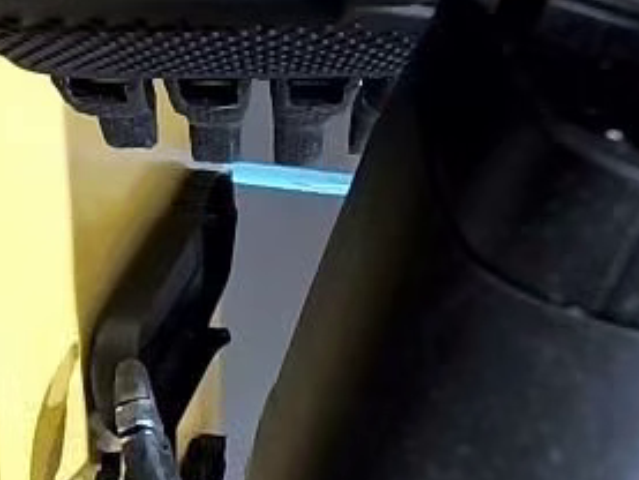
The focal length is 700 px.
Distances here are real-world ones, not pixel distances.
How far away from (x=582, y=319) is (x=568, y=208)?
0.011m

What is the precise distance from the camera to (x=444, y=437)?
0.071 m

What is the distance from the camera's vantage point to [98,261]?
1.435ft

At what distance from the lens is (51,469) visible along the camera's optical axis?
16.65 inches

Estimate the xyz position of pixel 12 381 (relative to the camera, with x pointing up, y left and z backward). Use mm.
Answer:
(-74, 160, -359)

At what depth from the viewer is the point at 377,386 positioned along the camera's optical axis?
0.072m

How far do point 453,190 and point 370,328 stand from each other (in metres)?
0.018

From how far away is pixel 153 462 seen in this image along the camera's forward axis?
15.28 inches

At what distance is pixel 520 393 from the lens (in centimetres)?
6.7

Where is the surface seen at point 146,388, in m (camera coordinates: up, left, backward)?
(-0.086, 0.101, -0.405)

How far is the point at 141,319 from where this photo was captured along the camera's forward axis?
451mm

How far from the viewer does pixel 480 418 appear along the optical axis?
0.226 ft

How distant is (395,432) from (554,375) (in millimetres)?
17

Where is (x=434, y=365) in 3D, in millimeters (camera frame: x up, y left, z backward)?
(-12, -11, -67)

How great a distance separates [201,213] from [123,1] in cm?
48.2

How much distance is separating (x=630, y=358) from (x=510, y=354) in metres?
0.010

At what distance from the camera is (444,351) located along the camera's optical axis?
6.6 cm
